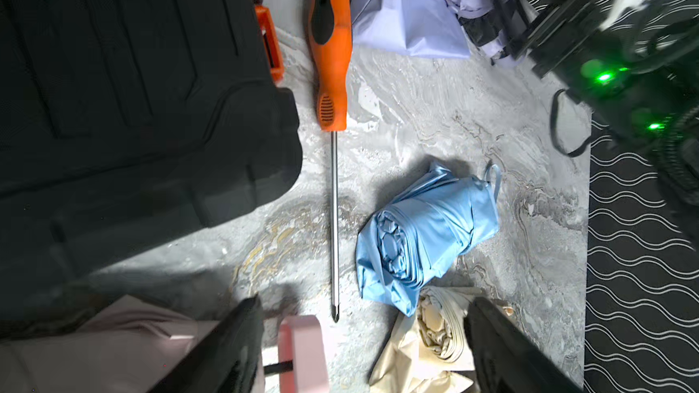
The arm brings its fingertips to the cream umbrella at <434, 335> by translating the gripper 64mm to the right, 163mm down and 96mm forward.
The arm brings its fingertips to the pink umbrella handle at <299, 364> by translating the gripper 42mm to the left, 93mm down and 34mm forward.
The axial distance from the jaws to the light blue umbrella at <425, 234> is 120mm.
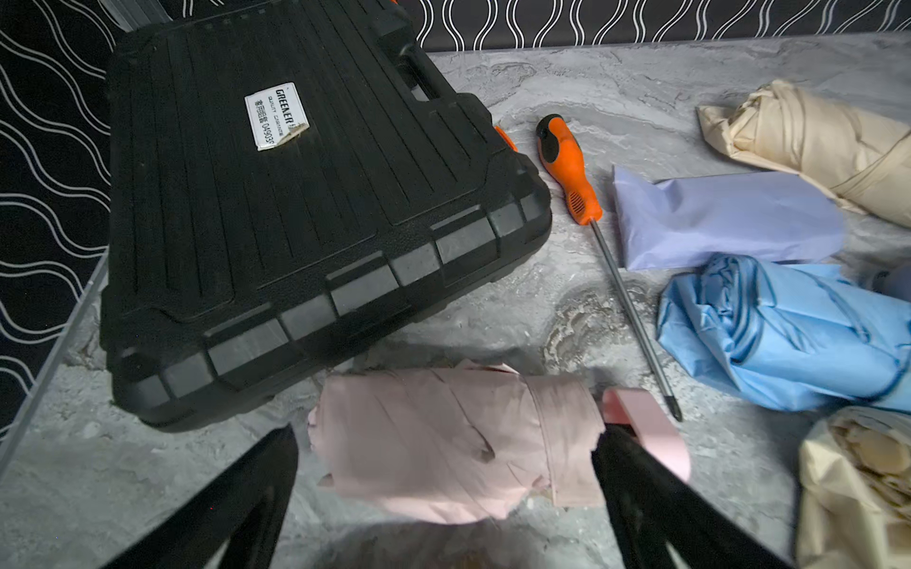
The axial distance from the jaws to the pink umbrella at <454, 443> is 40mm.
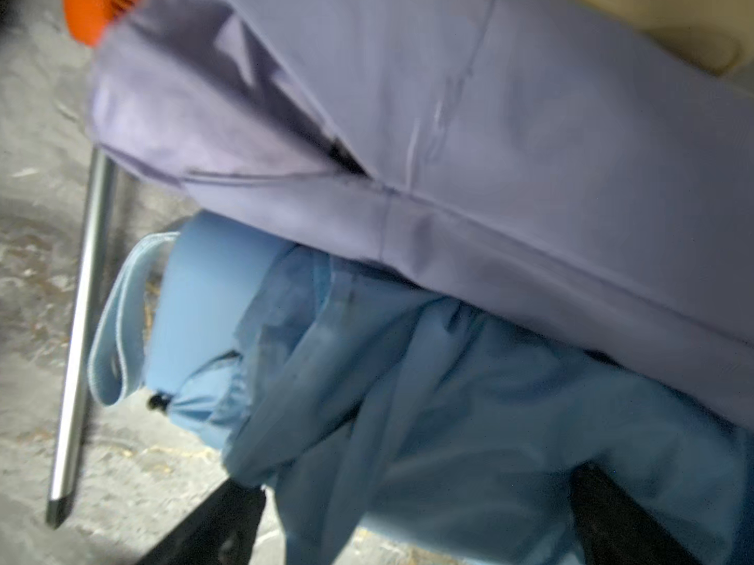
The axial distance from the jaws to the screwdriver at <87, 306> is 30mm.
